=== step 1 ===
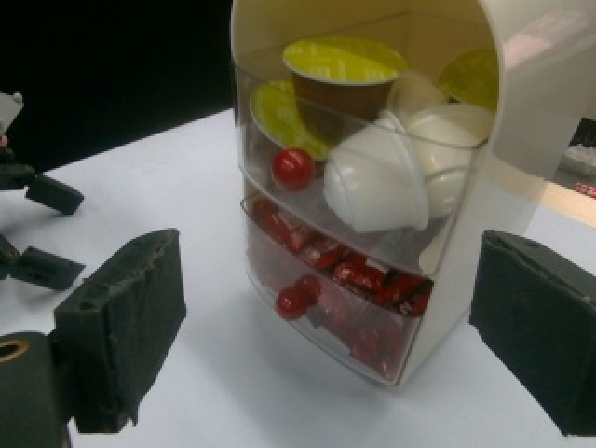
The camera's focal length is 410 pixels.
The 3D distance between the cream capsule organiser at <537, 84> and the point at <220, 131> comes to 398 millimeters.
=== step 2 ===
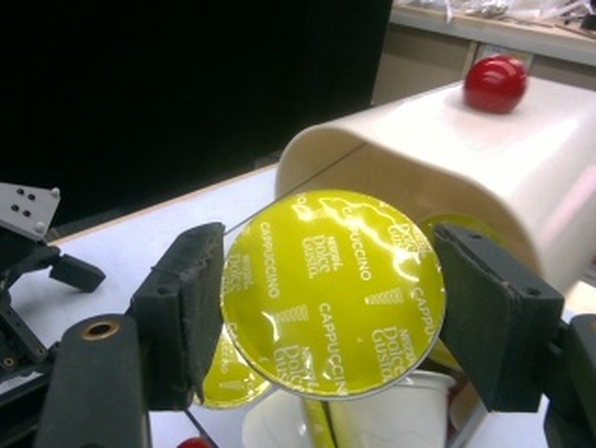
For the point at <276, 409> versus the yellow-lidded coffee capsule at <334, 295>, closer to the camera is the yellow-lidded coffee capsule at <334, 295>.
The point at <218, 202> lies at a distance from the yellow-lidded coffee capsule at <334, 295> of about 431 millimeters.
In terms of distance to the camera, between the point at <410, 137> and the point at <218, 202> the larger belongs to the point at <218, 202>.
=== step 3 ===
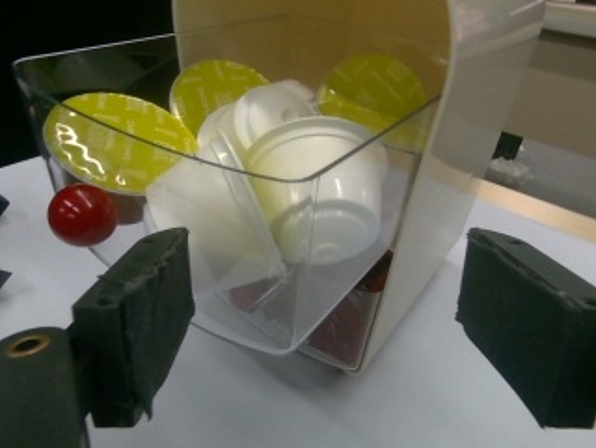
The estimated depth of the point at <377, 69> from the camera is 201 millimeters.
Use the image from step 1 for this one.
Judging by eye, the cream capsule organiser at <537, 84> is 132 millimeters from the camera.
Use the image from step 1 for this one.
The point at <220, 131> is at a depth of 486 millimeters.
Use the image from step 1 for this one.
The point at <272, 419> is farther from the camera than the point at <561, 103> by 48 millimeters.
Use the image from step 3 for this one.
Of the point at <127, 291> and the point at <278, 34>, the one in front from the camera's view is the point at <127, 291>.
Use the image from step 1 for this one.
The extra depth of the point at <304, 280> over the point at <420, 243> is 57 millimeters.
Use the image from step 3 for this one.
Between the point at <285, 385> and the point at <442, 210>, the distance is 125 millimeters.
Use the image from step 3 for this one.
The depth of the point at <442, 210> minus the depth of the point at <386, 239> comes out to 46 millimeters.
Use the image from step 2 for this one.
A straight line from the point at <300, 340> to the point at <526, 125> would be 147 millimeters long.
